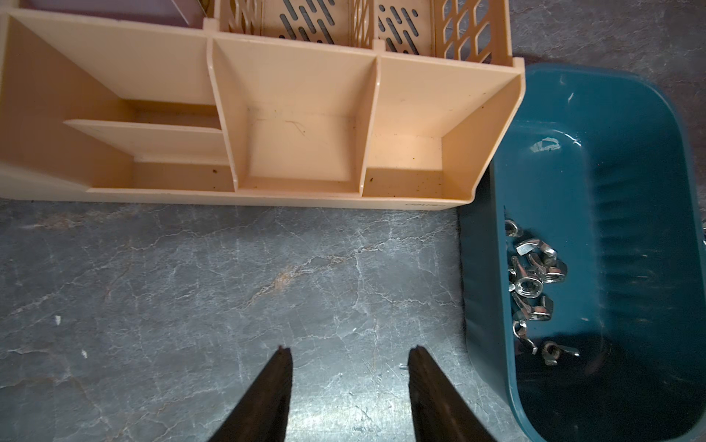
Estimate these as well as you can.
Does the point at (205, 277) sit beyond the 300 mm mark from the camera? no
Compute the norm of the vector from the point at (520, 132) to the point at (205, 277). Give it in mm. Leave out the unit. 312
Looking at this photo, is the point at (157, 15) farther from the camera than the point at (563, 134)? no
